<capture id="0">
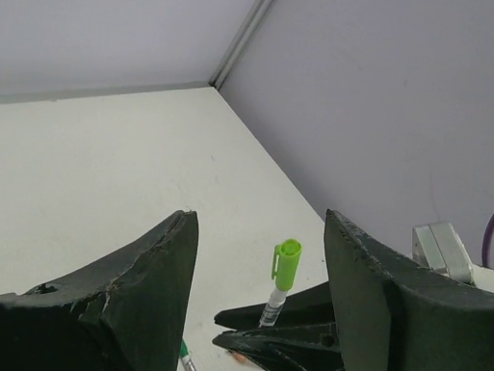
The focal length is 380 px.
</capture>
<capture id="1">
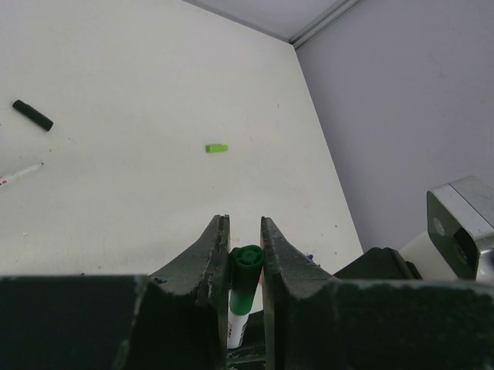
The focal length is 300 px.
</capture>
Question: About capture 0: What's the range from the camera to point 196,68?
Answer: 36.2 inches

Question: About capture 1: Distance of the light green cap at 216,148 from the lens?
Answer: 20.0 inches

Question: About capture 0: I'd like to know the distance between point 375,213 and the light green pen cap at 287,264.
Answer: 25.4 inches

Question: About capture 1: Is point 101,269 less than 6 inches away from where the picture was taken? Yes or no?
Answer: no

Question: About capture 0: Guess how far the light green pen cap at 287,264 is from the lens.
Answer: 8.5 inches

